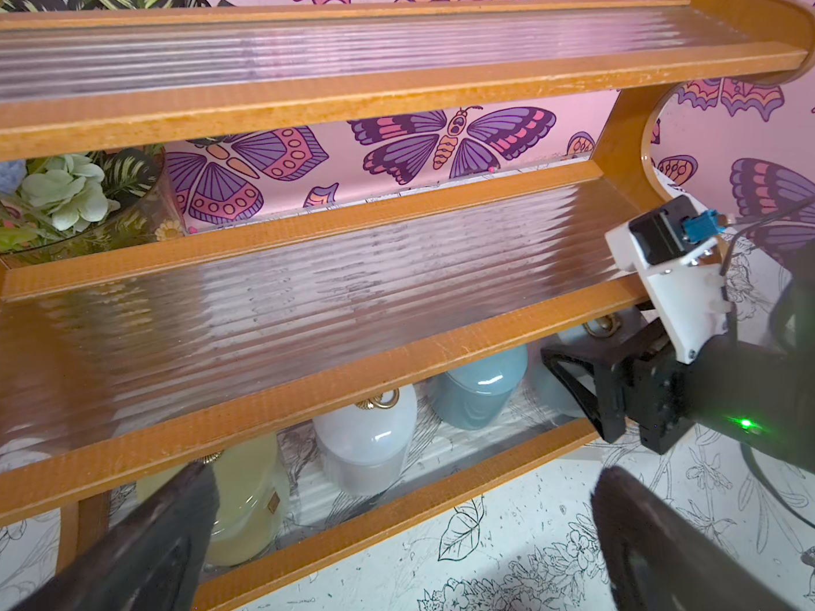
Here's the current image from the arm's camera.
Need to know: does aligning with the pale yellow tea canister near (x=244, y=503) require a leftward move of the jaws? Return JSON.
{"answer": true}

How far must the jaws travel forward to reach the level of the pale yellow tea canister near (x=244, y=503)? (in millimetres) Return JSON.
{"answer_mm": 81}

